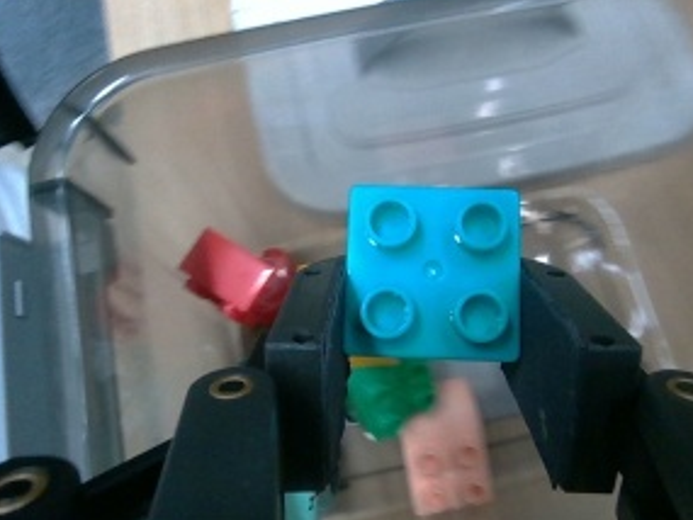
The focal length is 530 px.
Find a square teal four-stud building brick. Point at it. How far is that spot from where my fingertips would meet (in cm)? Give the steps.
Where the fingertips would meet: at (417, 309), depth ≈ 11.2 cm
Square teal four-stud building brick: at (431, 297), depth ≈ 10.1 cm
Ahead = object depth - fingertip depth = 10.1 - 11.2 = -1.1 cm
Right of the fingertips ≈ 0.2 cm
Down from the fingertips ≈ -0.3 cm
Straight-line distance = sqrt(ahead^2 + right^2 + down^2) = sqrt((-1.1)^2 + 0.2^2 + (-0.3)^2) = 1.2 cm
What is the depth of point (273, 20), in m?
0.29
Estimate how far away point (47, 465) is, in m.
0.06
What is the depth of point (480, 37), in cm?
29.1
